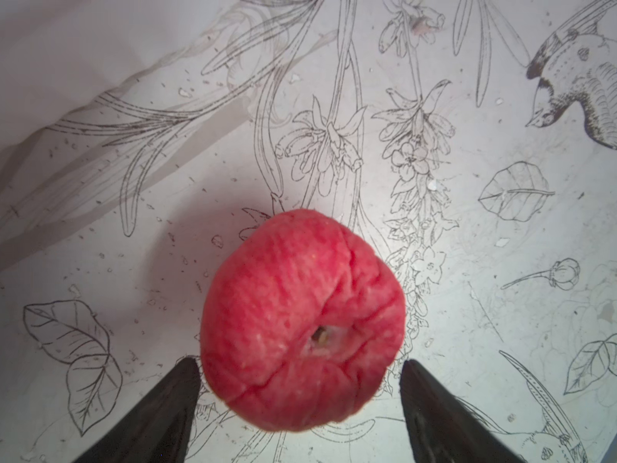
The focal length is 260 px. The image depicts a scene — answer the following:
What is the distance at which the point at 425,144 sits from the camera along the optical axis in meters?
0.146

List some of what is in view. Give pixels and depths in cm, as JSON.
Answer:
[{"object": "bare red apple", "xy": [302, 321], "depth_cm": 7.6}]

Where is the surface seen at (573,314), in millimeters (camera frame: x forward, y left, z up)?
(171, -169, -49)

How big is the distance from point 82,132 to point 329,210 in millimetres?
123

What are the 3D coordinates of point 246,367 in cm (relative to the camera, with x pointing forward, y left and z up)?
(7.3, 1.8, -3.6)

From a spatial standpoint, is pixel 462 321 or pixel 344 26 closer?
pixel 344 26

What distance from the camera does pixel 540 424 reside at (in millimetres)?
173

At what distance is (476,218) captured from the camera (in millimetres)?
154

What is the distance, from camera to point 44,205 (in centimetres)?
11.7

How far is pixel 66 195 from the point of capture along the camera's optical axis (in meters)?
0.118

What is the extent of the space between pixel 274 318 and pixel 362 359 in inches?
1.22

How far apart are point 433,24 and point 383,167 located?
78 mm

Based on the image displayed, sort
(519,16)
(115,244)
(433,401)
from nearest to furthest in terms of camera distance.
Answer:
1. (433,401)
2. (115,244)
3. (519,16)

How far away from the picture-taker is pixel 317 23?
13.1 cm

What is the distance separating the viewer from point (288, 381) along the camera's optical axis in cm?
7.7

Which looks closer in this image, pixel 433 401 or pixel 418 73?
pixel 433 401

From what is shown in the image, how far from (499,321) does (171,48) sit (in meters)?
0.228

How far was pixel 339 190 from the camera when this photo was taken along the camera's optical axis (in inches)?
5.50
